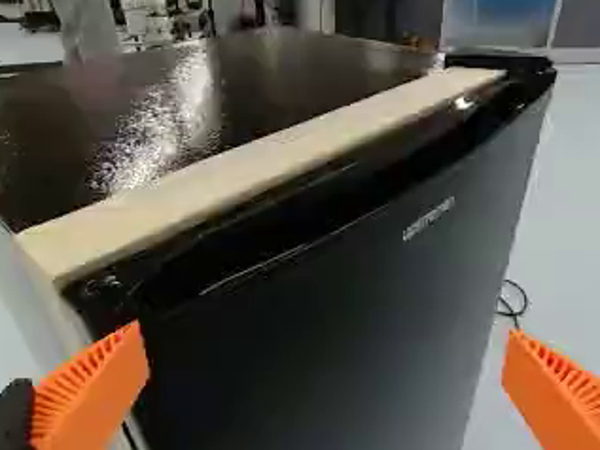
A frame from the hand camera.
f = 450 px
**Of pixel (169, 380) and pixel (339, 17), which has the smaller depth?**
pixel (169, 380)

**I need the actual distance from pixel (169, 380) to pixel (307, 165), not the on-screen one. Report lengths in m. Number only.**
0.143

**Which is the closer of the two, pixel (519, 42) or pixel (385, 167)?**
pixel (385, 167)

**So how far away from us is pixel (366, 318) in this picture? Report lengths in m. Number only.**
0.333

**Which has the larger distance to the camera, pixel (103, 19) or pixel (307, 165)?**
pixel (103, 19)

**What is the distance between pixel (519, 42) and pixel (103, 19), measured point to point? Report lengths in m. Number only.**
2.976

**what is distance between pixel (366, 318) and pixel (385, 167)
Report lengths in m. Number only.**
0.114

